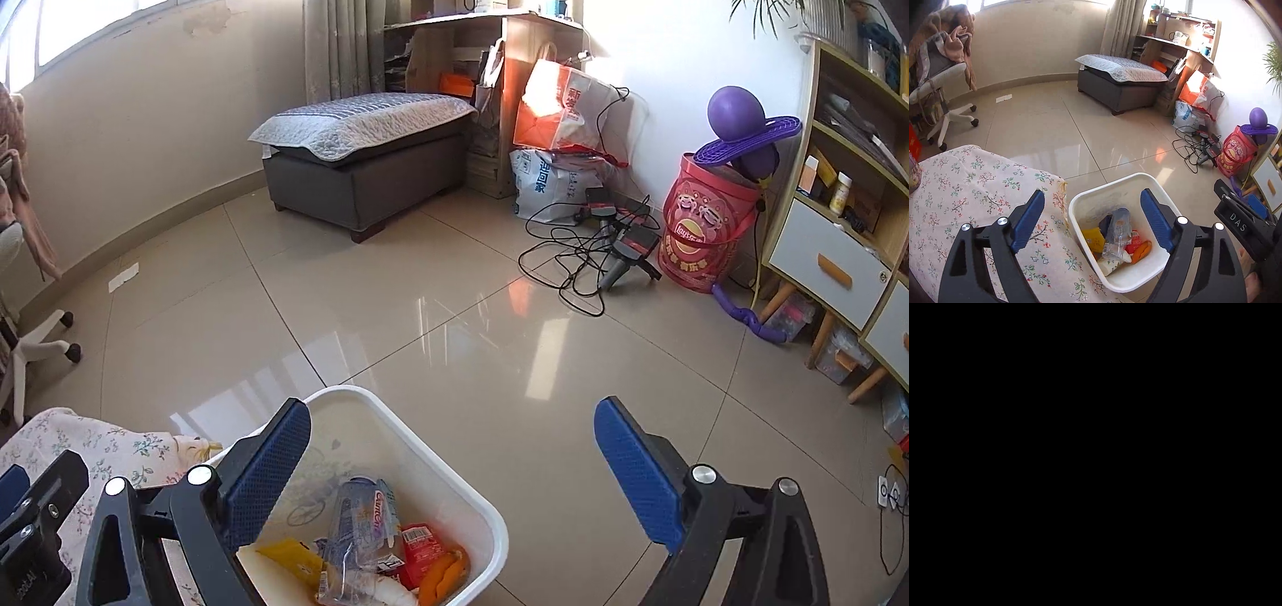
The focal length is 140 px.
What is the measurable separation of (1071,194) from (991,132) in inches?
27.31

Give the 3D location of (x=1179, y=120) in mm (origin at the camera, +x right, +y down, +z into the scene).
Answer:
(731, -286, 1024)

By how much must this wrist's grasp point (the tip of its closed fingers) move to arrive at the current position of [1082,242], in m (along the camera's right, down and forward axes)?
(-0.018, 0.116, 0.083)

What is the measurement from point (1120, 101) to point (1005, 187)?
905 mm

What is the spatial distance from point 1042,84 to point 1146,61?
121.1 centimetres

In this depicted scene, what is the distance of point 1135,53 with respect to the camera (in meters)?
1.298

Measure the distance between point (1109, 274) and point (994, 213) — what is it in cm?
34.3

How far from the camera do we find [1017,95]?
116.2 centimetres

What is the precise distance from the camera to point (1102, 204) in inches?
14.01

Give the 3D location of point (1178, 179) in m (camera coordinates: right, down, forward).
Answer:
(0.468, 0.136, 0.680)

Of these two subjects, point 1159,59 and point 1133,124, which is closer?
point 1133,124

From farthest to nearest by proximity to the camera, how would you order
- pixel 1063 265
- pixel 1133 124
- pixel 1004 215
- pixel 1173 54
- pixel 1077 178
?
1. pixel 1173 54
2. pixel 1133 124
3. pixel 1077 178
4. pixel 1004 215
5. pixel 1063 265

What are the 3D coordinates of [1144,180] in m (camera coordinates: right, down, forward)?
(0.130, 0.067, 0.342)

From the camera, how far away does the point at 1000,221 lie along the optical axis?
64mm

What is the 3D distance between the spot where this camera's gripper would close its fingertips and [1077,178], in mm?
509

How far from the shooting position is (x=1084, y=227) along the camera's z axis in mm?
397

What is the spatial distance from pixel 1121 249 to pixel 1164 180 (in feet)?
1.497

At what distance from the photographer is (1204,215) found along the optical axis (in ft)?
1.728

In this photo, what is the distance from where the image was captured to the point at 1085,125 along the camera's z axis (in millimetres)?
916

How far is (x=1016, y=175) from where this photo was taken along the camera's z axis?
0.977ft

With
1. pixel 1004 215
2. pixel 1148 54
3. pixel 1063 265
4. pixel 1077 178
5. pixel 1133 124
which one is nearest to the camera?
pixel 1063 265

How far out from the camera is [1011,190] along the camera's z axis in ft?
0.858

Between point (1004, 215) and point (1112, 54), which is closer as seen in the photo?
point (1004, 215)

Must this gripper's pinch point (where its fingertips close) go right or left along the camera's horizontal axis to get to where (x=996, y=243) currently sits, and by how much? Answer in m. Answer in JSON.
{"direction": "left", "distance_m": 0.047}

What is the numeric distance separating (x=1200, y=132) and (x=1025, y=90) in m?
1.670

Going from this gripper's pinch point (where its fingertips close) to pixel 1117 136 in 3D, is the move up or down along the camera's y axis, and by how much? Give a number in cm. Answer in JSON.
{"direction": "up", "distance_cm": 14.6}

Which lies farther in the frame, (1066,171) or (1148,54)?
(1148,54)
